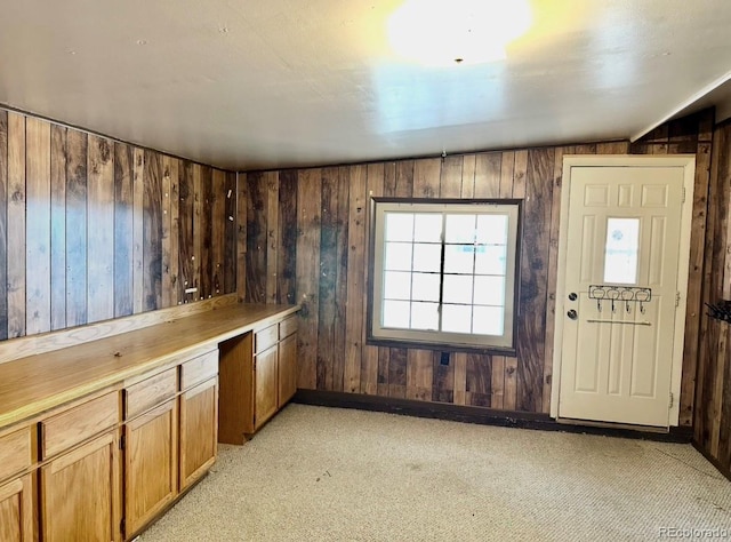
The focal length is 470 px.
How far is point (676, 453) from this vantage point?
11.2 ft

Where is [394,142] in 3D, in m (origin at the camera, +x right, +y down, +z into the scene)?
(0.21, -0.91, 3.31)

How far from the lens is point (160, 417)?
92.6 inches

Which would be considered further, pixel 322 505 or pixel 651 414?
pixel 651 414

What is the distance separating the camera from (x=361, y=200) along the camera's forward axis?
409 cm

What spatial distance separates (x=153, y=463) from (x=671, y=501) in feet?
9.48

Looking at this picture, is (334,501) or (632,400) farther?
(632,400)

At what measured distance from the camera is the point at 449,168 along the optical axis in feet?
12.9

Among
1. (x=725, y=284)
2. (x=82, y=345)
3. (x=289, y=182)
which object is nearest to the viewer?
(x=82, y=345)

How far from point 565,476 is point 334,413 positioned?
1873mm

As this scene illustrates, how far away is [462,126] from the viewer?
2943mm

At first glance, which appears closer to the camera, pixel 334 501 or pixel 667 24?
pixel 667 24

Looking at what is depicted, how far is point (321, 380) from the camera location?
4250 millimetres

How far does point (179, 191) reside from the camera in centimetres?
348

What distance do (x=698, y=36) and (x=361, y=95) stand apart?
133 cm

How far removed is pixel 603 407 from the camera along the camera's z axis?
375 centimetres

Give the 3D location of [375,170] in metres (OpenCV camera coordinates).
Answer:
(0.08, -0.86, 4.06)

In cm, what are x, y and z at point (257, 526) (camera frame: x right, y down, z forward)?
(-55, 131, 241)

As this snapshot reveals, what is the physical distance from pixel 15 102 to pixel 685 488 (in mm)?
4160

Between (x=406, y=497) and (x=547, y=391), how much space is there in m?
1.73

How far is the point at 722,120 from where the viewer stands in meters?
3.32

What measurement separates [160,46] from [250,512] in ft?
7.41

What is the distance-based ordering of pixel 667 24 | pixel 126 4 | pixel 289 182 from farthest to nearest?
pixel 289 182, pixel 667 24, pixel 126 4
